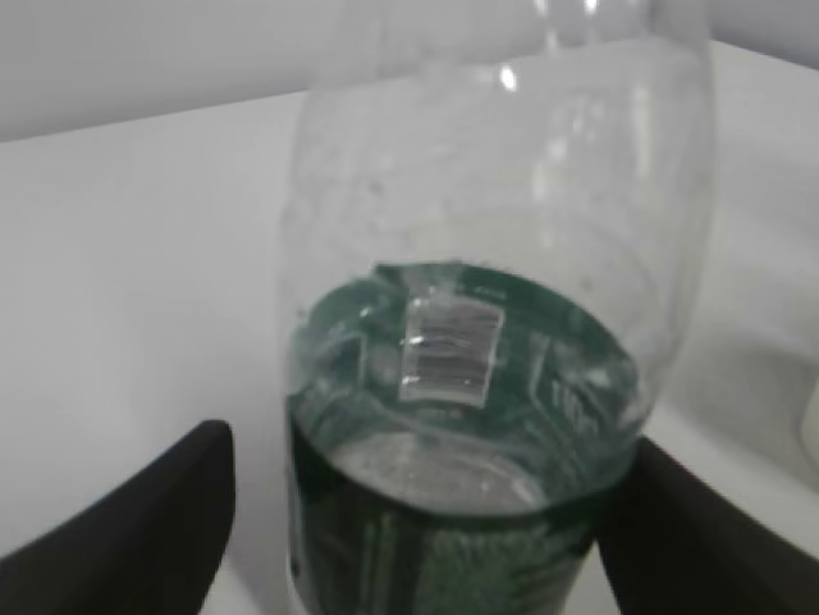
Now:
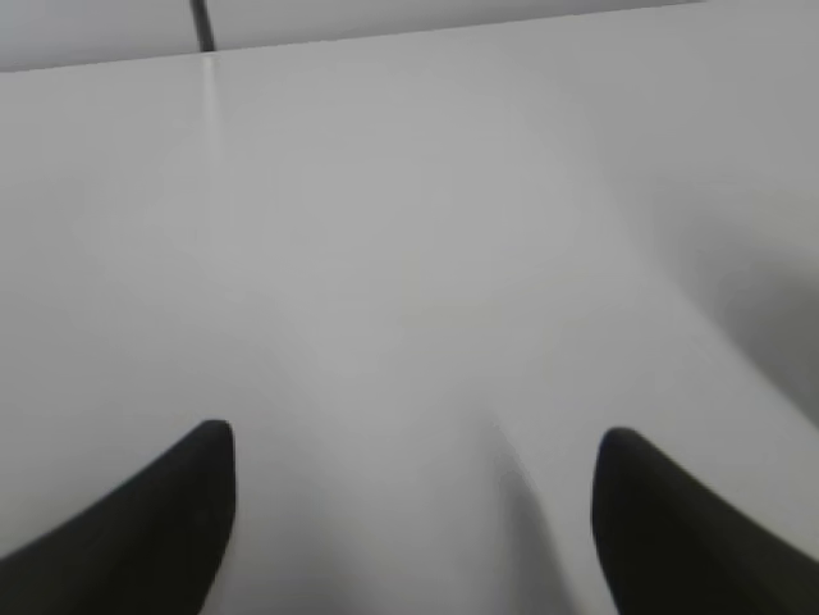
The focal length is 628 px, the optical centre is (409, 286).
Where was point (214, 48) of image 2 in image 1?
out of view
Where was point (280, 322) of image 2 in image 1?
out of view
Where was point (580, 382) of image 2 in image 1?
out of view
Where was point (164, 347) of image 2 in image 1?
out of view
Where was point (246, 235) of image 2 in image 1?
out of view
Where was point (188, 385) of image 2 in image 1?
out of view
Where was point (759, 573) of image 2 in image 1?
on the gripper
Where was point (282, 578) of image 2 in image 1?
out of view
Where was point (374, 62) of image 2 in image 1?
out of view
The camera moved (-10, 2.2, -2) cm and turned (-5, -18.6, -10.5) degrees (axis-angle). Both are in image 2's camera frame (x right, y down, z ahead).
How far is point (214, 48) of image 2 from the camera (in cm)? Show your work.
In image 1: out of view, so can't triangulate
Depth by eye ≈ 36.7 cm
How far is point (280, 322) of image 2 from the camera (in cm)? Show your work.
In image 1: out of view, so can't triangulate
Depth by eye ≈ 19.8 cm
